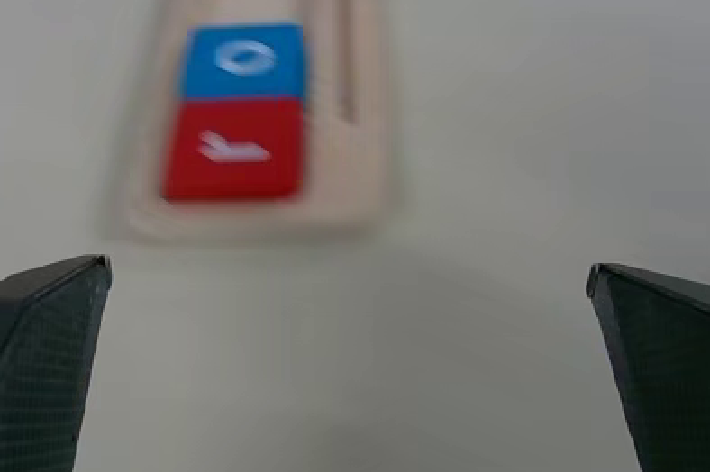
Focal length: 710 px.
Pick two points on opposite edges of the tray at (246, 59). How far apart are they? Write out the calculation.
Physical span ≈ 6.9 cm
Opposite edges: (144, 62), (390, 56)
Span in the image = √((390 - 144)² + (62 - 56)²) = 246 px
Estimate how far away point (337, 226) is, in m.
0.160
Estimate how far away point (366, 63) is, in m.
0.195
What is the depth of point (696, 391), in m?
0.075
